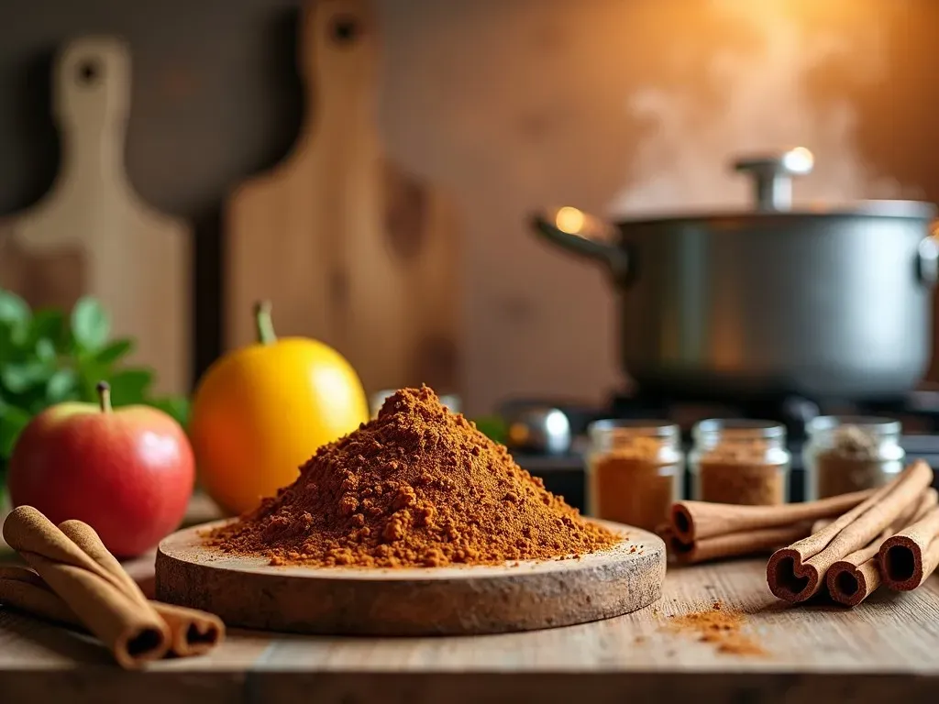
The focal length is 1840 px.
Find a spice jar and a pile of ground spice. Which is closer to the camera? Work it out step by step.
Spice jar: at (634, 471), depth ≈ 82.9 cm
Pile of ground spice: at (414, 500), depth ≈ 69.4 cm
Compare the depths: 69.4 < 82.9
Answer: pile of ground spice
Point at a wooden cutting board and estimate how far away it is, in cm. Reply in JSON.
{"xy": [412, 589], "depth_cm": 64.8}
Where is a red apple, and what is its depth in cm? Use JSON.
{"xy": [106, 471], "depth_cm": 78.4}
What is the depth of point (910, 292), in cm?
100.5
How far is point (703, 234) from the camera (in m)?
1.001
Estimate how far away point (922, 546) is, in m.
0.707
